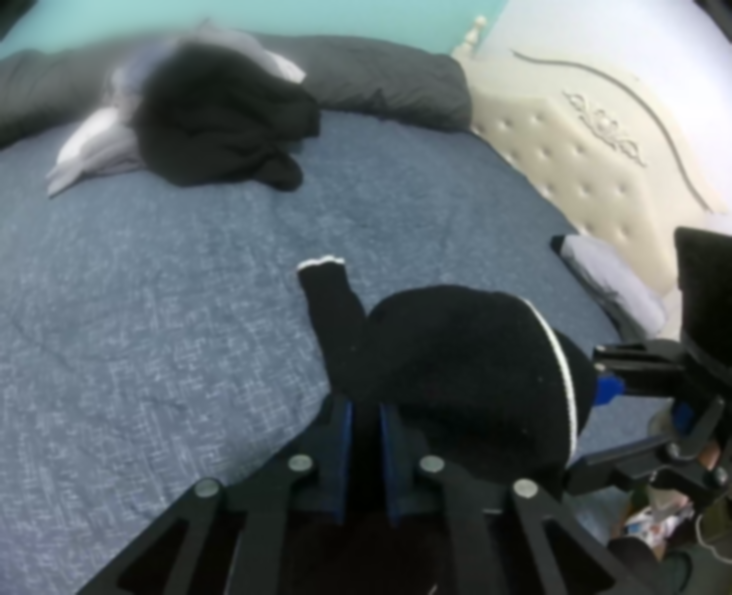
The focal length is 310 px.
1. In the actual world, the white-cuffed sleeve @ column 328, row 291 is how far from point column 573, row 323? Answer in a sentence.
The distance of the white-cuffed sleeve @ column 328, row 291 from point column 573, row 323 is about 50.6 centimeters.
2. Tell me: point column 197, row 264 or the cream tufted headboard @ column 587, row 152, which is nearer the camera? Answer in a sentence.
Of the cream tufted headboard @ column 587, row 152 and point column 197, row 264, the one nearer the lens is point column 197, row 264.
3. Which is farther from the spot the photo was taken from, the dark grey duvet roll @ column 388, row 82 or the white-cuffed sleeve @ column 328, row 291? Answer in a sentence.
Of the dark grey duvet roll @ column 388, row 82 and the white-cuffed sleeve @ column 328, row 291, the one sitting further away is the dark grey duvet roll.
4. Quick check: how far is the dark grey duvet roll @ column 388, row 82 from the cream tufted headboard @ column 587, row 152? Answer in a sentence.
The direct distance between the dark grey duvet roll @ column 388, row 82 and the cream tufted headboard @ column 587, row 152 works out to 68.5 centimeters.
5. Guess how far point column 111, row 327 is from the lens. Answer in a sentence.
Looking through the camera, point column 111, row 327 is about 21.1 centimeters away.
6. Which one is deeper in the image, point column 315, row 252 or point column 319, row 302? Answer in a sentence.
Between point column 319, row 302 and point column 315, row 252, the one lying at greater depth is point column 315, row 252.
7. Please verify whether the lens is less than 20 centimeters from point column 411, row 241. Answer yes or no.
No
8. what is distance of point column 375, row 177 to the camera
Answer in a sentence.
Along the camera's viewing axis, point column 375, row 177 is 57.6 centimeters out.
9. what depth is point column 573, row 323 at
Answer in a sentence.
The distance between the camera and point column 573, row 323 comes out to 52.1 centimeters.
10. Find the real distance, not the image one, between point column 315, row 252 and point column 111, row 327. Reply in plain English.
Straight-line distance, point column 315, row 252 to point column 111, row 327: 25.1 centimeters.
